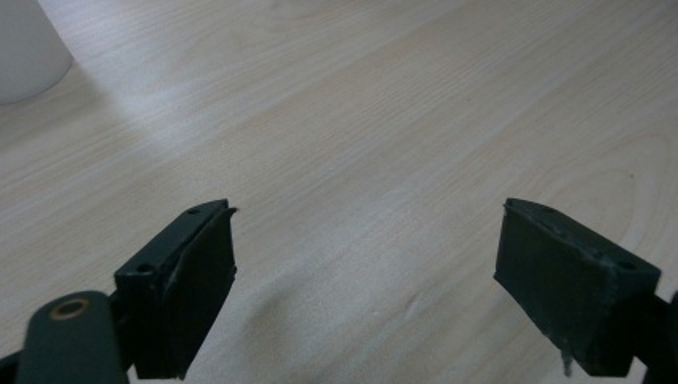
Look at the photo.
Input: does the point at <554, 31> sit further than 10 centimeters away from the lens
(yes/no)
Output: Yes.
